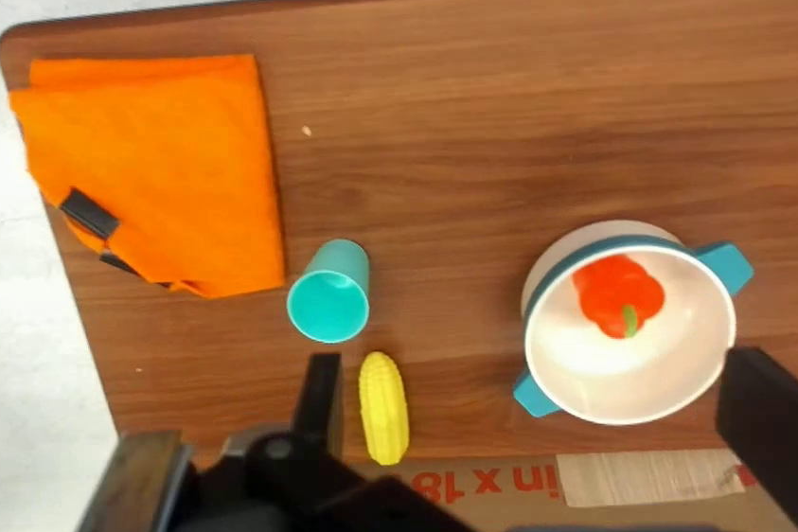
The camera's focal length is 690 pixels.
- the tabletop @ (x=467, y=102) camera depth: 43.7cm
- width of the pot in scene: 13.1cm
